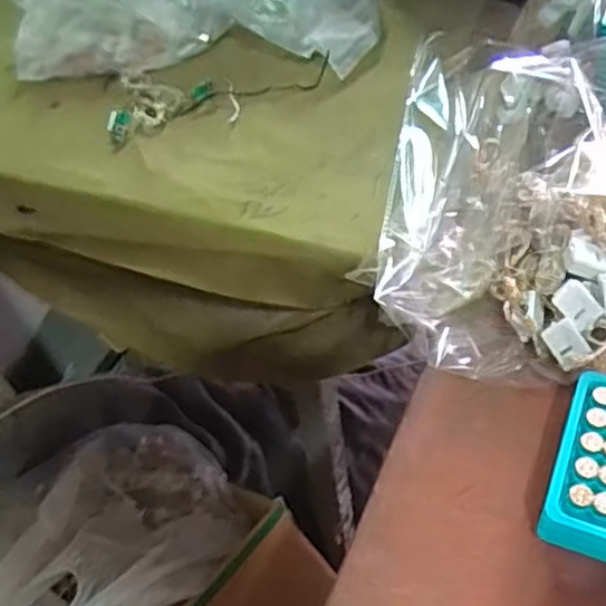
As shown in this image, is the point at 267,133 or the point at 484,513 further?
the point at 267,133

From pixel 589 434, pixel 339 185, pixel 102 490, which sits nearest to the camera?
pixel 589 434

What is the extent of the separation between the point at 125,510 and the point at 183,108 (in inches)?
14.43

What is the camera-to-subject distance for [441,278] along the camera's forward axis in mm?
463

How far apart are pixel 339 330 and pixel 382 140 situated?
141 mm

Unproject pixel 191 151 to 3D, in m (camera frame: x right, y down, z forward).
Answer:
(-0.080, -0.110, 0.540)

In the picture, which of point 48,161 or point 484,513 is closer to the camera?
point 484,513

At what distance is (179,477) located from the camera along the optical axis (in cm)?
73.0

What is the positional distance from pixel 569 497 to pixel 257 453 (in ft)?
1.865

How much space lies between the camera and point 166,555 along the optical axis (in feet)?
1.748

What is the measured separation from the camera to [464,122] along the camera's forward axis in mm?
524

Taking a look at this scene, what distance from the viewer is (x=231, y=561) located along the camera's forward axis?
23.23 inches

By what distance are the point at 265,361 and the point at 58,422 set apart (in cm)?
36.9

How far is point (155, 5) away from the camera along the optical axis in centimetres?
63.1

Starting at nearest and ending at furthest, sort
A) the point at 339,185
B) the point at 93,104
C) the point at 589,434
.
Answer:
1. the point at 589,434
2. the point at 339,185
3. the point at 93,104

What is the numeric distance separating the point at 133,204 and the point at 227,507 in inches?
13.39

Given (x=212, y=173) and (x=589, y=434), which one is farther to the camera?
(x=212, y=173)

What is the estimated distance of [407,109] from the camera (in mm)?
526

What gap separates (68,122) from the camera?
0.595 metres

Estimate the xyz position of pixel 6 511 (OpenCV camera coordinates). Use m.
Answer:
(-0.304, 0.215, 0.750)

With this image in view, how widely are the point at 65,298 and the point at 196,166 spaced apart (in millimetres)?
235

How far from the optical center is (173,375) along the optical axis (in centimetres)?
89.0

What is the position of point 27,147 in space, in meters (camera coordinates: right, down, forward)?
(-0.208, -0.117, 0.573)
